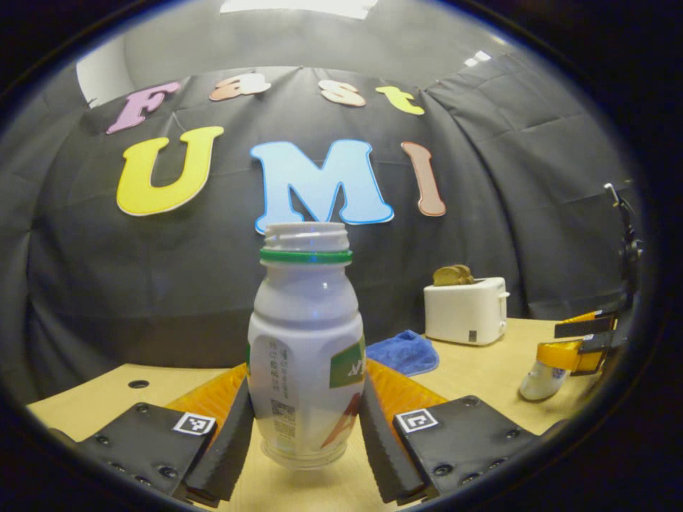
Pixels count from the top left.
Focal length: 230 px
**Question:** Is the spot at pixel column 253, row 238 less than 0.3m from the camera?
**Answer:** no

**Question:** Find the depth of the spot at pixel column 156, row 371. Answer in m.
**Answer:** about 0.364m

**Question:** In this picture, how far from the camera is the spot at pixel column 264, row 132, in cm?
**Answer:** about 56.2cm

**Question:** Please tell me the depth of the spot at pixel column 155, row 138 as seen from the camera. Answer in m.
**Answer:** about 0.460m

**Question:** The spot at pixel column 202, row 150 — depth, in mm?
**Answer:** about 495mm

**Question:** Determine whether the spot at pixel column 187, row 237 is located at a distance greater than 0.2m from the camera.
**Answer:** yes

